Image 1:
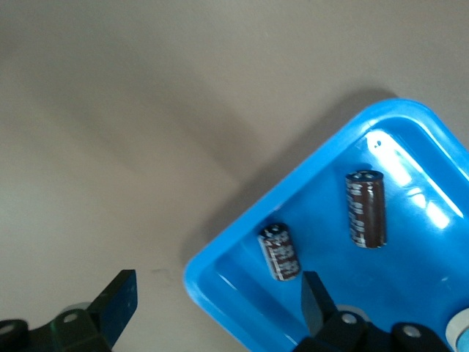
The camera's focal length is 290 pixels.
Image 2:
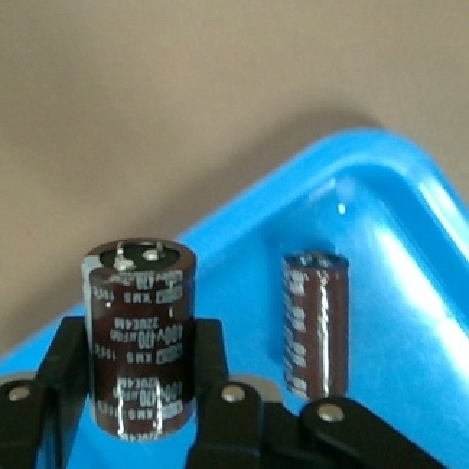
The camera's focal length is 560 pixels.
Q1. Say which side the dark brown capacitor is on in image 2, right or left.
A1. Left

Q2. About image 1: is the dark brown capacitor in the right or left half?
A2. Right

